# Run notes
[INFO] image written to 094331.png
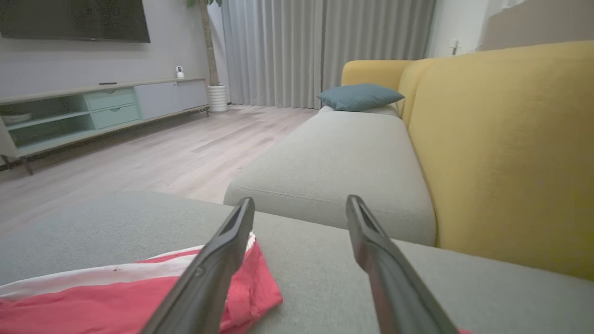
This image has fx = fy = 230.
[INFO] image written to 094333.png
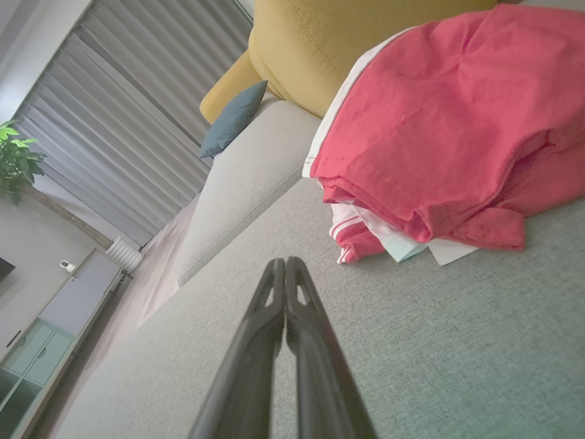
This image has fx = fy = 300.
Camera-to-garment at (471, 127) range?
0.6ft

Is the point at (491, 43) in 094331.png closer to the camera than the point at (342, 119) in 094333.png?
no

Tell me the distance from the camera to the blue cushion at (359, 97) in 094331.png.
5.0ft

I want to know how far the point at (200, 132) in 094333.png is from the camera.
12.3ft

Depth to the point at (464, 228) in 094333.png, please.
0.6ft

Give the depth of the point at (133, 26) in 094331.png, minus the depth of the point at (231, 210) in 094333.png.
4.9ft

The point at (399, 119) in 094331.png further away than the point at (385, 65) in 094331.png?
no

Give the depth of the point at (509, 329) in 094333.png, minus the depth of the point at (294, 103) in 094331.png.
-12.0ft

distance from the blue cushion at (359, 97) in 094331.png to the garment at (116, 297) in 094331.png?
5.2ft

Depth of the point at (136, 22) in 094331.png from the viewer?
7.4ft

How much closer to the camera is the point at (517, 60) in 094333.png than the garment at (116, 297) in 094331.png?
0.2ft

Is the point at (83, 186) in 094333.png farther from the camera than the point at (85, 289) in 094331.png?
yes

